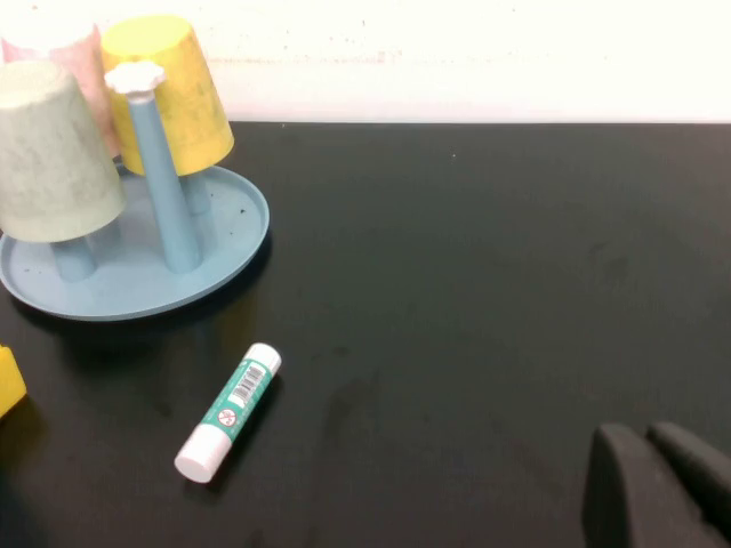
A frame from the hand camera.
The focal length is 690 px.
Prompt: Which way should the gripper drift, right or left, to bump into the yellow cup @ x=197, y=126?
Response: Left

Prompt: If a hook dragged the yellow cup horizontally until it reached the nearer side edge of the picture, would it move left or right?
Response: Left

